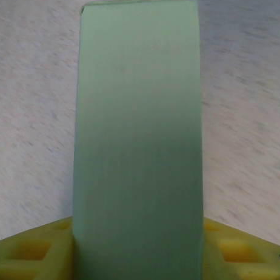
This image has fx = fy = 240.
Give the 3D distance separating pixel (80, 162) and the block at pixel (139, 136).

0.8 inches

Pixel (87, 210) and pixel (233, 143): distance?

4.9 inches

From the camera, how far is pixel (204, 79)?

7.3 inches

